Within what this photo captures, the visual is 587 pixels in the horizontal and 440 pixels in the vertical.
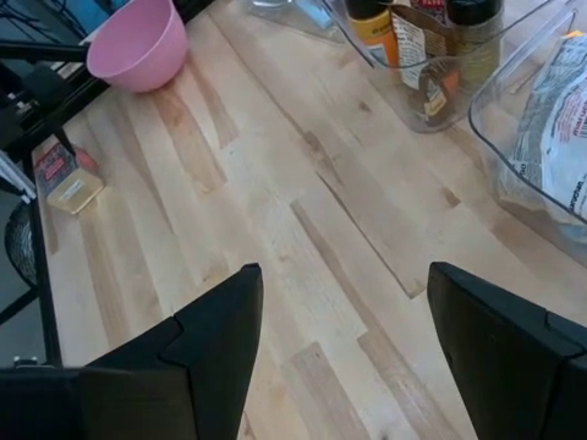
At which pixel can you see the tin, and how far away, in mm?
(70, 175), 532 mm

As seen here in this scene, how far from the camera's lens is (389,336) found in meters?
0.325

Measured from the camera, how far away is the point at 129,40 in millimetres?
607

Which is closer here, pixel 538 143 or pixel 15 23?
pixel 538 143

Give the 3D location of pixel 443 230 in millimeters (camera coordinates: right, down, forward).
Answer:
(130, 9, 339)

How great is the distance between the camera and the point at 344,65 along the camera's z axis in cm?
46.3

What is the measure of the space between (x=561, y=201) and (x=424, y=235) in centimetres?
12.5

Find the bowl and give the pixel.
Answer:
[143, 44]

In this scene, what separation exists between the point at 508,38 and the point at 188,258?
36.9cm

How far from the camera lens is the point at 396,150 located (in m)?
0.389

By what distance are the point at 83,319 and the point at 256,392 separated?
0.816 ft

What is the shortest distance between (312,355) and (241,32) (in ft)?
1.498

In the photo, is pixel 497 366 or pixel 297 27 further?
pixel 297 27

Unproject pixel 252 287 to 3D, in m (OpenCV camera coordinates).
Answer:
(-0.009, 0.015, 0.091)

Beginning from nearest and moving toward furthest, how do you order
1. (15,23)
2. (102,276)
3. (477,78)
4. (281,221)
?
(477,78) → (281,221) → (102,276) → (15,23)

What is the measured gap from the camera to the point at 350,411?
316 millimetres

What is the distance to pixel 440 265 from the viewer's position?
0.357 feet

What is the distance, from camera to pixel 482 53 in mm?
303

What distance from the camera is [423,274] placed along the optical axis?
33.2 centimetres
